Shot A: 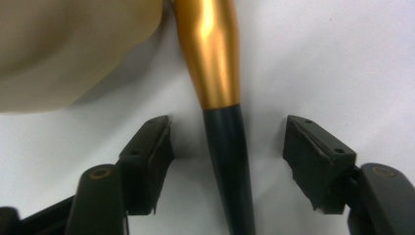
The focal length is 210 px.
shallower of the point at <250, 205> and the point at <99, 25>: The point at <99, 25>.
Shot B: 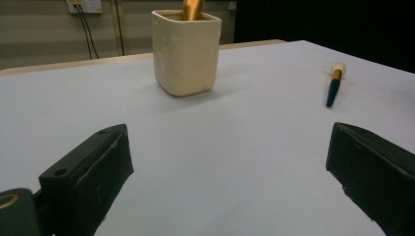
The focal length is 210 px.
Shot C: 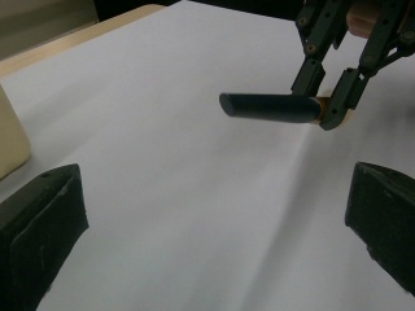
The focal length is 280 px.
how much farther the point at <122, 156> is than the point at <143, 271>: 7.7 centimetres.
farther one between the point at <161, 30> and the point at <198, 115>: The point at <161, 30>.
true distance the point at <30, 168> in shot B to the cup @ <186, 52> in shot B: 20.8 centimetres.
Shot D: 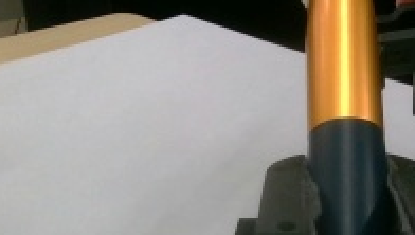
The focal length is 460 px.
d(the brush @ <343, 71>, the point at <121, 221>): 22.4 centimetres.
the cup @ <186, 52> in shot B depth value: 28.1 centimetres.
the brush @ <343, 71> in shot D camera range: 8.9 centimetres.
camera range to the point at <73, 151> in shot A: 10.5 centimetres.
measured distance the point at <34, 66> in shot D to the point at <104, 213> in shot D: 22.8 centimetres.
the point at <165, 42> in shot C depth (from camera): 45.7 centimetres.
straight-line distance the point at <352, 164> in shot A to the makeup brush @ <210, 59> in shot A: 5.9 centimetres.
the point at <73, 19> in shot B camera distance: 118.6 centimetres.
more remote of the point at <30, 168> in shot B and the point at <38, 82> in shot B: The point at <38, 82> in shot B.
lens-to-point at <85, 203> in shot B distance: 6.3 centimetres.
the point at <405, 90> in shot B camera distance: 41.9 centimetres.
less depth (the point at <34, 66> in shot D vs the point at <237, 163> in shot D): The point at <237, 163> in shot D.
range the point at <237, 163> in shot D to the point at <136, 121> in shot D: 9.7 centimetres.
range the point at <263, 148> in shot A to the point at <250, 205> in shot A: 2.8 centimetres.
